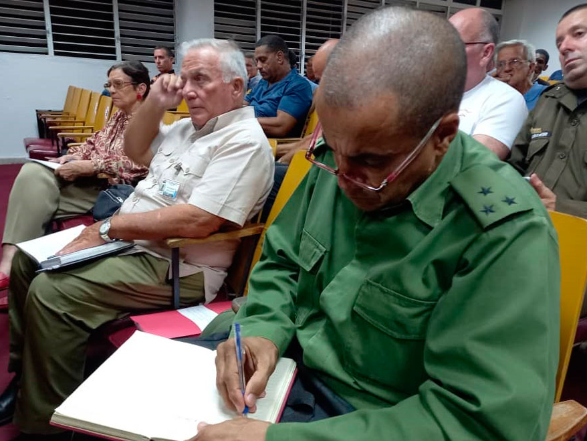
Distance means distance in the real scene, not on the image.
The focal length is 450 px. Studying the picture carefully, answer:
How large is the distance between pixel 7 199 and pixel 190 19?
3797 mm

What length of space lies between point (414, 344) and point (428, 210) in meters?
0.23

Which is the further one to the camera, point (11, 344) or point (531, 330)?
point (11, 344)

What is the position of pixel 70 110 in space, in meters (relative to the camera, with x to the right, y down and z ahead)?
(-2.76, -1.36, 5.63)

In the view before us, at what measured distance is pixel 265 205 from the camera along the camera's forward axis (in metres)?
1.82

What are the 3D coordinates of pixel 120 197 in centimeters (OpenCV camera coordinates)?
(-83, -11, 218)

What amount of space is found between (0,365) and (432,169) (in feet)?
6.85

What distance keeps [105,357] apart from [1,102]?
586cm

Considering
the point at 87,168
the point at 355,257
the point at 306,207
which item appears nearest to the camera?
the point at 355,257

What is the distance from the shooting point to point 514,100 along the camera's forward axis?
200cm

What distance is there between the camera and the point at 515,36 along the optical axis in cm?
989

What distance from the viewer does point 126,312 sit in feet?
5.29

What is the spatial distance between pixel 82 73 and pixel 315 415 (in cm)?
699

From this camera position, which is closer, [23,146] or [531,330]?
[531,330]

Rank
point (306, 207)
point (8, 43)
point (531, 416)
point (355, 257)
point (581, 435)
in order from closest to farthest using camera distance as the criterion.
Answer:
1. point (531, 416)
2. point (355, 257)
3. point (306, 207)
4. point (581, 435)
5. point (8, 43)

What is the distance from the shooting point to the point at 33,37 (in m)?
6.32

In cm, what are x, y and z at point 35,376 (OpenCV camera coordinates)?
(-84, 51, 148)

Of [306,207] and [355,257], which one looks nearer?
[355,257]

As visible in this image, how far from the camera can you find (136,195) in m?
1.91

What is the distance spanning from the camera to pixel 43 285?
4.86 feet

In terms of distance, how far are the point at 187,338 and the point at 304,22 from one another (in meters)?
7.74

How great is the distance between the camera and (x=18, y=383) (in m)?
1.68

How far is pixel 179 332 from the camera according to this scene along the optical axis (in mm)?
1383
